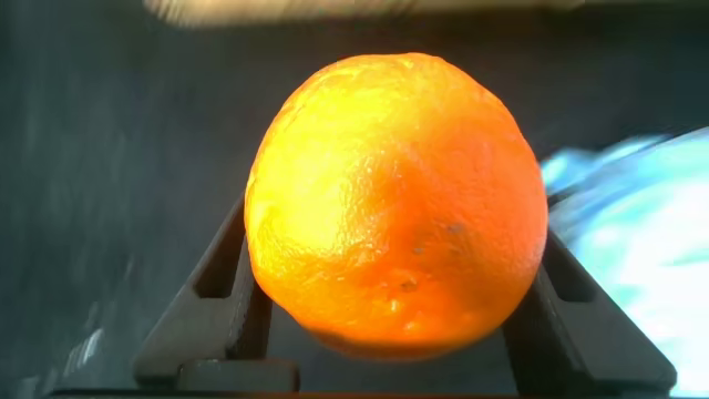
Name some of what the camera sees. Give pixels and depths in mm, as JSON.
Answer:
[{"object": "round orange fruit", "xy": [396, 203], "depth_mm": 61}]

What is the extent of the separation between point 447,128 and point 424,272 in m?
0.026

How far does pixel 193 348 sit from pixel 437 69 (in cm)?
7.2

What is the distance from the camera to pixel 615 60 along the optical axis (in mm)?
190

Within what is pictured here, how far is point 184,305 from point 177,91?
0.150 meters

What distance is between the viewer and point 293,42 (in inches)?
7.18

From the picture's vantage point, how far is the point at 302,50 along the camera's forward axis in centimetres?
18.4

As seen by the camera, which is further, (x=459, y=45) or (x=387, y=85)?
(x=459, y=45)

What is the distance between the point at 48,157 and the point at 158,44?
90 millimetres

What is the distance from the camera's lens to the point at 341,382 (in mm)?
251

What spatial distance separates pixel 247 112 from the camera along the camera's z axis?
0.631 feet

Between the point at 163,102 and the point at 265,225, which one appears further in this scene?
the point at 163,102

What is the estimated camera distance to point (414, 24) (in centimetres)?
18.1

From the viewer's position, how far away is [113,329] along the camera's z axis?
0.231 meters

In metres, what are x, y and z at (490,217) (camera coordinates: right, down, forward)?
(0.025, 0.003, 0.065)

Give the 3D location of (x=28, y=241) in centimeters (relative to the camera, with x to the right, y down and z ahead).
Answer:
(-19.1, 2.2, 21.0)

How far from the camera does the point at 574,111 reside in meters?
0.198

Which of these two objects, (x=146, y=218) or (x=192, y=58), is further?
(x=146, y=218)
